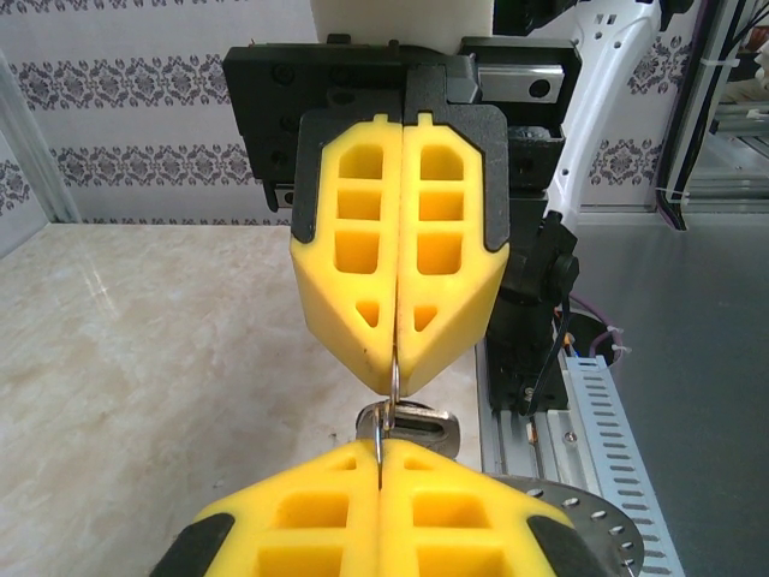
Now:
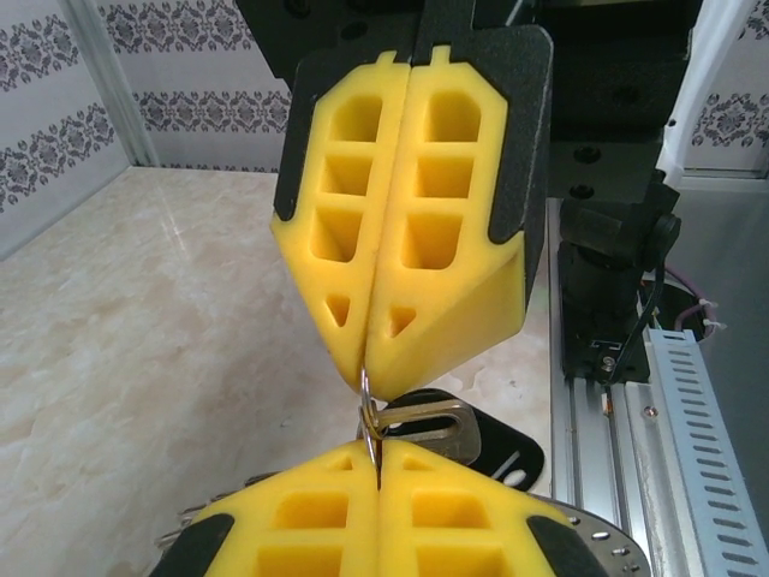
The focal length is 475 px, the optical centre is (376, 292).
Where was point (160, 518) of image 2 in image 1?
out of view
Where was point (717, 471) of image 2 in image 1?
[632, 488]
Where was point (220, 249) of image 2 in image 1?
[147, 306]
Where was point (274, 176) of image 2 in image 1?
[205, 227]
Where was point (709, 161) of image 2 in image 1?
[607, 198]
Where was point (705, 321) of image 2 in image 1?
[613, 346]
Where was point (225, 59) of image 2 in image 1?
[147, 115]
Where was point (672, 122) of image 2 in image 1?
[565, 173]
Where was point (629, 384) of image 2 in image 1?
[550, 412]
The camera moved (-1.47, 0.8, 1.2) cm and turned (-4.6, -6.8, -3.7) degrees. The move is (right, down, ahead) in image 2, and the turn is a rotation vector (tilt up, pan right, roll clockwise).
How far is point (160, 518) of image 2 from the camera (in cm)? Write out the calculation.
Same point in image 1: out of view, so can't triangulate
Depth ≈ 34.7 cm
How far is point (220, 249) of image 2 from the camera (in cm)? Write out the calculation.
Same point in image 1: (147, 306)
Lens distortion: small
Corrected for the turn = (147, 306) rotated by (4.6, 6.8, 3.7) degrees = (213, 256)
Parallax in x = 213 - 220 = -7 px, too small to triangulate
Depth ≈ 61.3 cm
